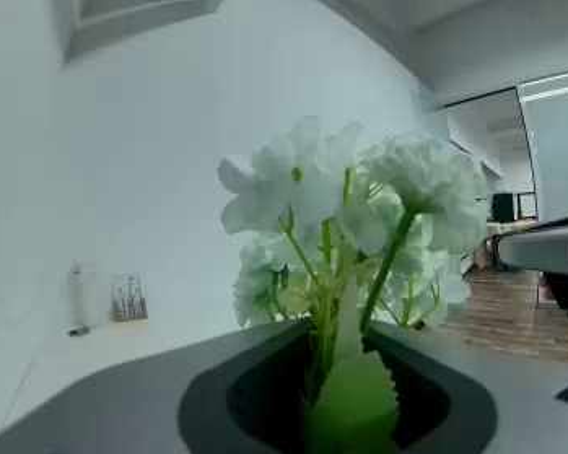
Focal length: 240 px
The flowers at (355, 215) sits 0.3 ft from the camera.
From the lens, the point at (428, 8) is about 6.2 ft away.
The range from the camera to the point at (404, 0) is 6.1 ft.
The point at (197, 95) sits 2.9 ft from the camera.
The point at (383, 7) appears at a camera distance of 6.0 ft.
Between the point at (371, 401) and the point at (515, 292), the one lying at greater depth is the point at (515, 292).
